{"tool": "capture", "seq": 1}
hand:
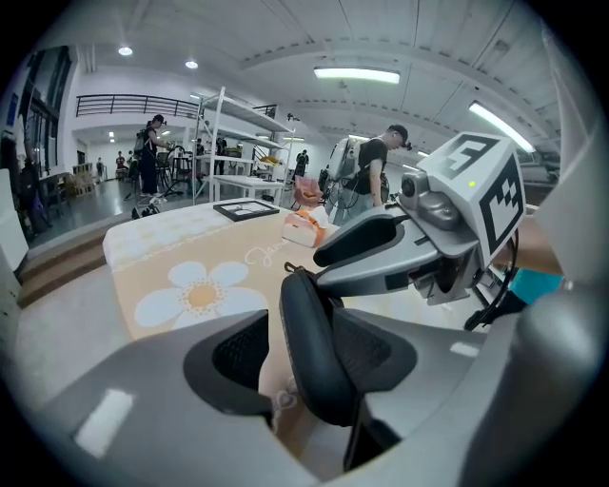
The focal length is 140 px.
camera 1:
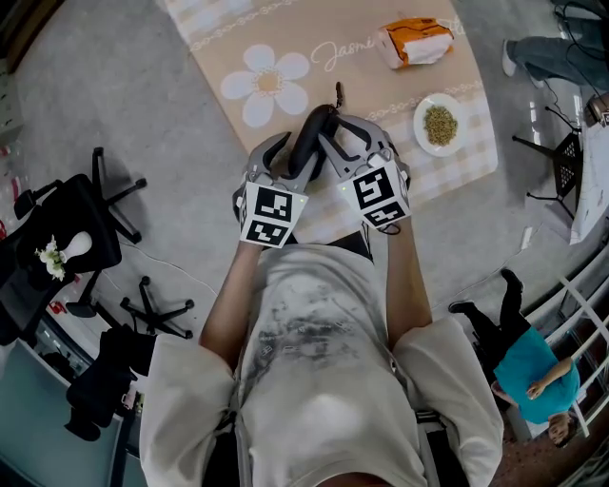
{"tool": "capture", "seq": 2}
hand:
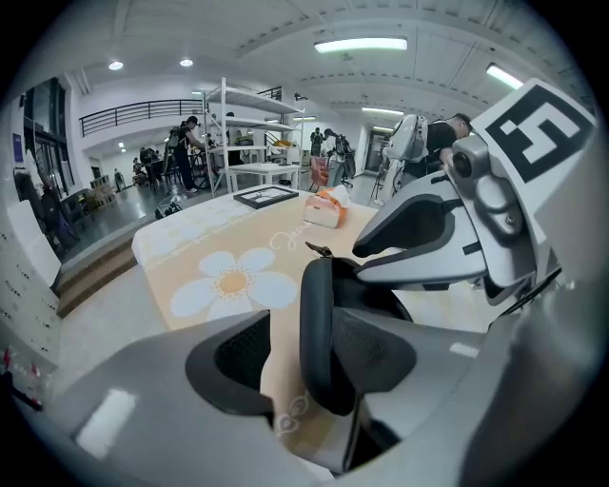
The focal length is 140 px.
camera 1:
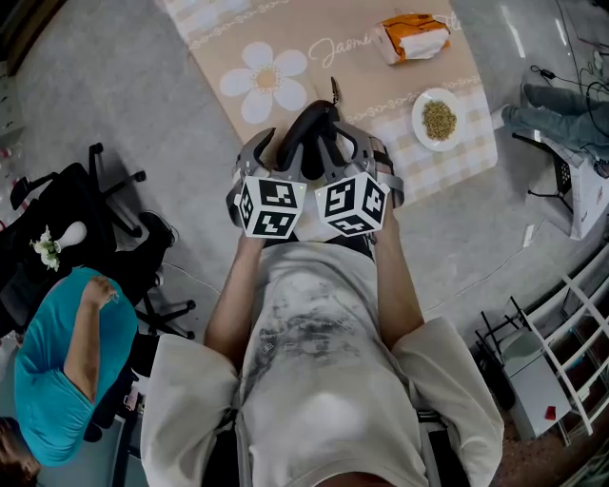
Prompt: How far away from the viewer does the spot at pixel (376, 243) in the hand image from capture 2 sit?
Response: 13.6 centimetres

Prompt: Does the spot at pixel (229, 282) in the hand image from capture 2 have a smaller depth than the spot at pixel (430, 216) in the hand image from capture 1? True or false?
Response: false

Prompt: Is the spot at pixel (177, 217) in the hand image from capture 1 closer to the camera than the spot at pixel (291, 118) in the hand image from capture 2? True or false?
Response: true

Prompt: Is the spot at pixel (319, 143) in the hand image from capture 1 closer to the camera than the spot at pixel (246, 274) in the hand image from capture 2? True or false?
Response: false

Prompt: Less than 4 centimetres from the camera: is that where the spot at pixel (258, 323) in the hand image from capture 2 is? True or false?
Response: false

